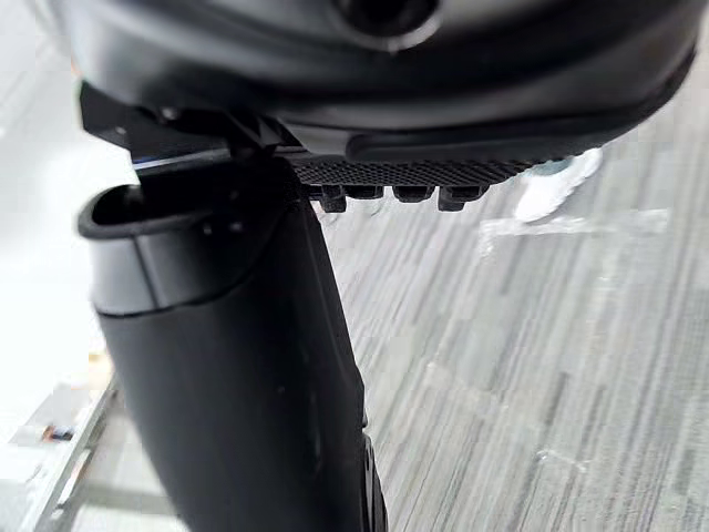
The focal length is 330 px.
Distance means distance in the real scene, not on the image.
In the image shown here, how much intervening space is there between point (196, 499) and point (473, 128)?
0.070m

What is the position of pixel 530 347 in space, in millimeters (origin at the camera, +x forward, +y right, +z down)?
(750, 378, 171)

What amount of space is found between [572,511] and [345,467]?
0.726 m

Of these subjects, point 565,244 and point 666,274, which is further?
point 565,244

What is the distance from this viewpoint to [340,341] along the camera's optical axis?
0.235 ft

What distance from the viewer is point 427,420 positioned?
89.8 centimetres

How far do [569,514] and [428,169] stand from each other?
747mm

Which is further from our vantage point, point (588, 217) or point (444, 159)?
point (588, 217)

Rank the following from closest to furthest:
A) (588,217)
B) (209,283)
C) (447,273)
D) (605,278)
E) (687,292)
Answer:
(209,283), (687,292), (605,278), (588,217), (447,273)

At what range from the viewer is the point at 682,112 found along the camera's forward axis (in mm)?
685

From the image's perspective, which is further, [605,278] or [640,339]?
[605,278]

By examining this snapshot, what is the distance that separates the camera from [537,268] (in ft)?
2.676

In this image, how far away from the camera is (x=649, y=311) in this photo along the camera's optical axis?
0.599 meters

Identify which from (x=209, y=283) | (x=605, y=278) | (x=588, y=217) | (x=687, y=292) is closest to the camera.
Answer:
(x=209, y=283)

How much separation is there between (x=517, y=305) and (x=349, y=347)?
32.96 inches

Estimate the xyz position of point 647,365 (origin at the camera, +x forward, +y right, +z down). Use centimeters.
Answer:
(57.0, 49.0, 16.1)

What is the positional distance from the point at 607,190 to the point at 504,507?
707 mm

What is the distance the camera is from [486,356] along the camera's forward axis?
0.831 m

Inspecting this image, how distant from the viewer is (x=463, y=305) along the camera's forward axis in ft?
3.148

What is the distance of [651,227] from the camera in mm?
652

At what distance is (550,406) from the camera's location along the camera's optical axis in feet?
2.187

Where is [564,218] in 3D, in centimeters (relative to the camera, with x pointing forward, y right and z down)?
(81.4, 49.3, -12.6)

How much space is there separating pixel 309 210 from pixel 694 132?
93.0 centimetres
